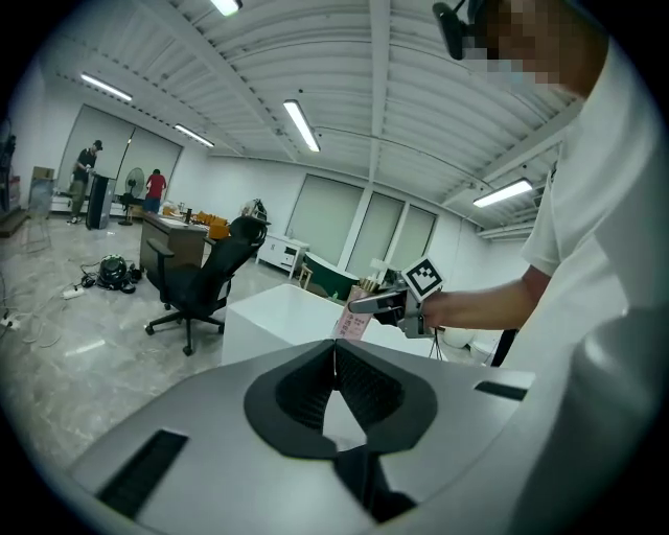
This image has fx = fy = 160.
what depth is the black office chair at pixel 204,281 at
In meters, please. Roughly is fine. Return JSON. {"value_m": 0.8}
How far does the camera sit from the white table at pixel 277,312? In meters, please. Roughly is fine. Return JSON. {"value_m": 0.9}
